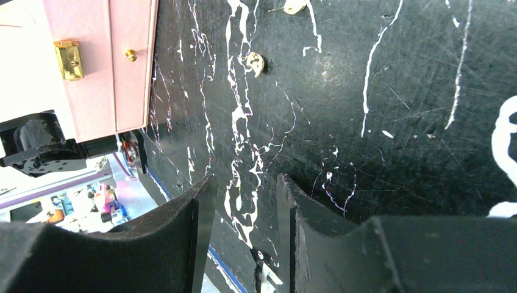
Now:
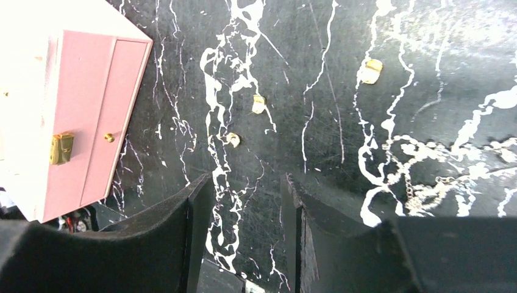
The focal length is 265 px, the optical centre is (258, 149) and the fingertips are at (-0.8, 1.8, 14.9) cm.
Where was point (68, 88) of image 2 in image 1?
out of view
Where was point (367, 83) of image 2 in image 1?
out of view
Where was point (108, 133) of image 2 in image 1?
[129, 50]
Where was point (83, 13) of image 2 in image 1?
out of view
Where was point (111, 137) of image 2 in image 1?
[133, 55]
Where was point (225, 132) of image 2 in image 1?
[247, 53]
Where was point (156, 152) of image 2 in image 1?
[179, 79]
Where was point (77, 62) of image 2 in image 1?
out of view
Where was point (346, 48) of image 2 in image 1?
out of view
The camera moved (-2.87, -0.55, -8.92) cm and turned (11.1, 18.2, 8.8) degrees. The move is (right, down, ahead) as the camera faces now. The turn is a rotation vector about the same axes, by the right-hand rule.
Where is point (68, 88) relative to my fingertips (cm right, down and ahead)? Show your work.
Same point in image 1: out of view, so can't triangulate
Depth ≈ 21.2 cm
Right of the camera ≈ -15.4 cm
Down from the camera ≈ -4.9 cm
From the fingertips = (right, down, depth) − fingertips = (-15.4, -4.9, 21.2) − (-0.8, 1.8, 14.9) = (-14.6, -6.7, 6.3) cm
Is that point where the fingertips would close? no
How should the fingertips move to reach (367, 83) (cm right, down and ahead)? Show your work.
Same point in image 1: out of view, so can't triangulate
Depth ≈ 16.6 cm
Right of the camera = (x − centre x) × depth ÷ focal length = (367 − 258) × 16.6 ÷ 265 = 6.8 cm
Down from the camera = (y − centre y) × depth ÷ focal length = (83 − 149) × 16.6 ÷ 265 = -4.1 cm
From the fingertips = (right, down, depth) − fingertips = (6.8, -4.1, 16.6) − (-0.8, 1.8, 14.9) = (7.6, -5.9, 1.7) cm
Is that point where the fingertips would close? no
